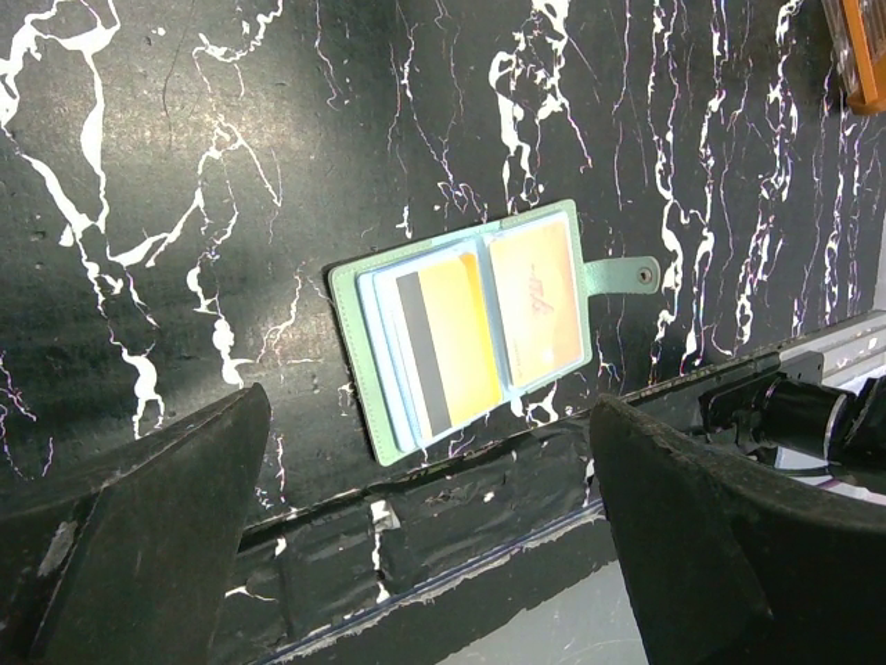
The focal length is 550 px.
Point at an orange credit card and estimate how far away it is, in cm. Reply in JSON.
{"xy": [533, 269], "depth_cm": 30.5}
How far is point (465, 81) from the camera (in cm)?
27.2
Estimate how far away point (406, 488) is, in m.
0.299
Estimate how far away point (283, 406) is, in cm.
24.8
